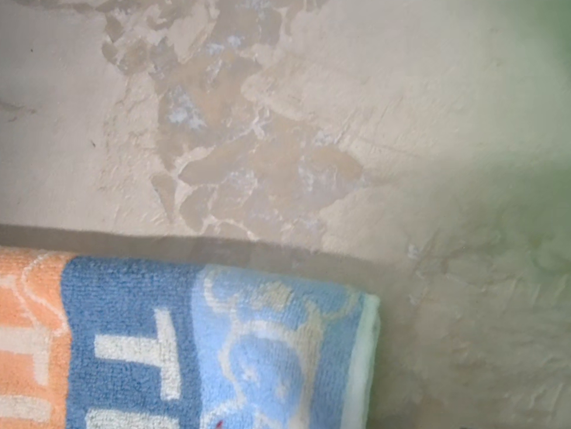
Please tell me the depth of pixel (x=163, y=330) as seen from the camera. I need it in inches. 6.1 inches
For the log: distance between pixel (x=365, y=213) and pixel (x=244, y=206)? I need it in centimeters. 5.2 centimeters
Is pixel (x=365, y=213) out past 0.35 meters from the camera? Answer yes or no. No
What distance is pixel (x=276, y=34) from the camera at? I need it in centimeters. 18.2 centimeters
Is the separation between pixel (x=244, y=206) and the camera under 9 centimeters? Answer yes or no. No
